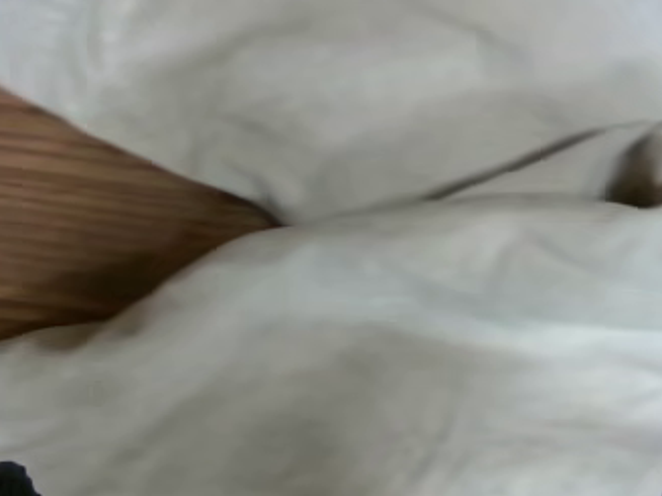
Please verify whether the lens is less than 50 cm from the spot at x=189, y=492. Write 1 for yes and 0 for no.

1

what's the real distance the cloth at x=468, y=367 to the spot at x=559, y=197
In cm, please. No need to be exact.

7 cm

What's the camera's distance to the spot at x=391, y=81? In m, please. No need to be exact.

0.22 m

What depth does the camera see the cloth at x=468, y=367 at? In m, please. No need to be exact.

0.23 m

